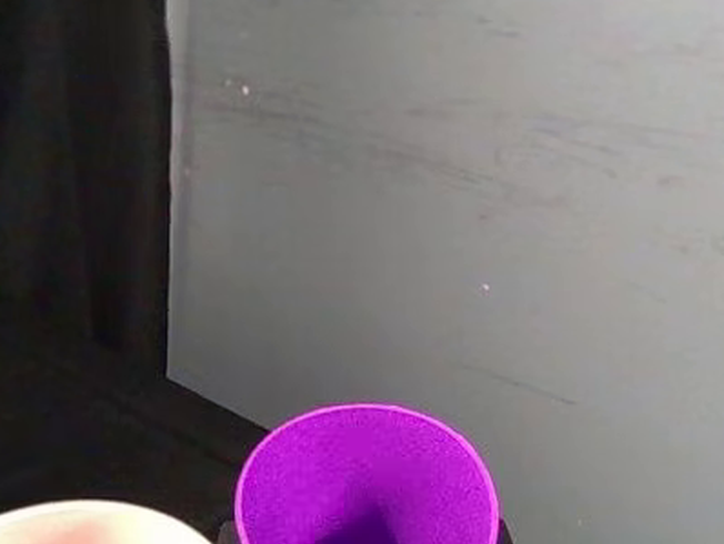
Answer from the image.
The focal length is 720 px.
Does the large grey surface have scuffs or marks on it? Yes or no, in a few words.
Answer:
Yes, it has several marks.
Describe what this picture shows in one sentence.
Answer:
A purple, hollow, cone-like object with a round rim sits at the bottom edge, beside part of a pale rounded object, in front of a scuffed grey surface and a black area.
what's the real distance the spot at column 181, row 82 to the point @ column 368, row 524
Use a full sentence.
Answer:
The real-world distance between the spot at column 181, row 82 and the point @ column 368, row 524 is approximately 79.5 centimeters.
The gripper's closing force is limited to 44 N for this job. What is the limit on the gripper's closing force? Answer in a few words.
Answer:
44 N
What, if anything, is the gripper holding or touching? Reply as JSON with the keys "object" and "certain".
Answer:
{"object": "possibly the purple hollow object with a round rim, which has dark parts on both sides of it", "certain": false}
